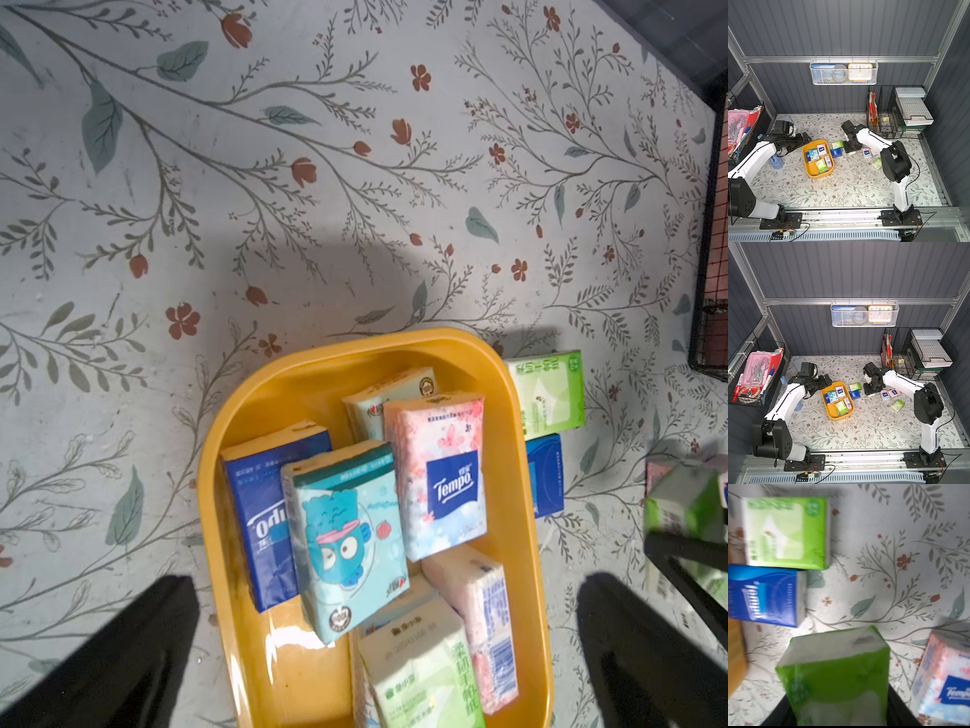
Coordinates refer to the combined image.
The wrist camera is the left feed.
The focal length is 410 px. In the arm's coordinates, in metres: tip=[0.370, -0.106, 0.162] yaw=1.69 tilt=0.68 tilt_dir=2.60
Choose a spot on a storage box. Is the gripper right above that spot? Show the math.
Storage box: at (211, 479)
Spot straight below the gripper: (283, 497)
Gap right in the picture ≈ -0.032 m
Gap up in the picture ≈ 0.014 m
Picture right, in the arm's axes = (cos(yaw), sin(yaw)) = (cos(1.69), sin(1.69)) = (-0.119, 0.993)
Picture up, in the arm's axes = (-sin(yaw), cos(yaw)) = (-0.993, -0.119)
Move = gap right × picture right + gap up × picture up = -0.032 × (-0.119, 0.993) + 0.014 × (-0.993, -0.119) = (-0.010, -0.033) m
Goal = tip + move = (0.370, -0.106) + (-0.010, -0.033) = (0.360, -0.139) m
Length of the move = √((-0.010)² + (-0.033)²) = 0.034 m
Lined up (within 0.02 m)? 0.034 ≥ 0.02, so no
